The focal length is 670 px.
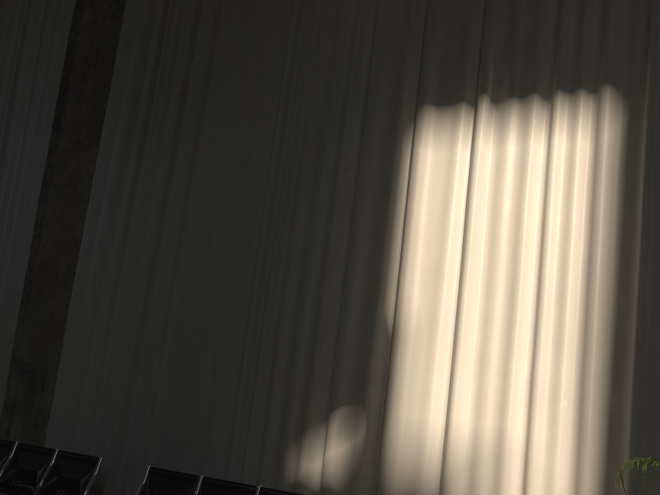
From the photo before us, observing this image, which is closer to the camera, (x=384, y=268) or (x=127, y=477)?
(x=384, y=268)

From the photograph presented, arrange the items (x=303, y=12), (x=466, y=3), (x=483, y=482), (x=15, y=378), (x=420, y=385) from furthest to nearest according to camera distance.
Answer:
(x=15, y=378), (x=303, y=12), (x=466, y=3), (x=420, y=385), (x=483, y=482)

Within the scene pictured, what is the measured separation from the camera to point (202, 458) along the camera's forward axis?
6568mm

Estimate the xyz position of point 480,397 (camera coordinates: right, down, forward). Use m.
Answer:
(1.26, 1.25, 5.51)

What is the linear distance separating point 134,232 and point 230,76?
2.06 metres

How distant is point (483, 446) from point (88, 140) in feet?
20.6

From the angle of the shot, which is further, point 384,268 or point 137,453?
point 137,453

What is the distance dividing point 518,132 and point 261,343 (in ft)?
10.0

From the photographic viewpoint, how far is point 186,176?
7.58 meters

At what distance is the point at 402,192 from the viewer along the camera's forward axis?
6440 millimetres

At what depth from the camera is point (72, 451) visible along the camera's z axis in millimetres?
7383

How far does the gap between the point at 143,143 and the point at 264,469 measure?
4140mm

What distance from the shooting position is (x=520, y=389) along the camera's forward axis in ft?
17.8

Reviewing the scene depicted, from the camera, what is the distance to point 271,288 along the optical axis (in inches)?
263

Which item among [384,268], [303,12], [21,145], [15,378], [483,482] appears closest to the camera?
[483,482]

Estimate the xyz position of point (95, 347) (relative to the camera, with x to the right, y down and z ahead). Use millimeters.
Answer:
(-2722, 1161, 7676)

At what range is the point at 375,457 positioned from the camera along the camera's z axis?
581 cm

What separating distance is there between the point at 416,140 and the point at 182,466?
3955 mm

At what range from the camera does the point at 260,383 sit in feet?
21.2

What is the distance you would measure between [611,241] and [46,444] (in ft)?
20.8

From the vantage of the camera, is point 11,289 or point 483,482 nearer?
point 483,482

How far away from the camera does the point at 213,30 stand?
26.3 ft

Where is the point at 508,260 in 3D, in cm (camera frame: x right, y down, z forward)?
(152, 11, 576)
